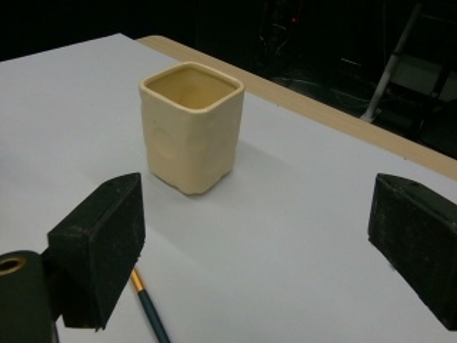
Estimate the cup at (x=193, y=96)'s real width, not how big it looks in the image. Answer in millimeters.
Looks like 95 millimeters.
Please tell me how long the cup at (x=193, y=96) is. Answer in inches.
It's about 5.4 inches long.
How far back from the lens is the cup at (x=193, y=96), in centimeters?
Roughly 34.7 centimeters.
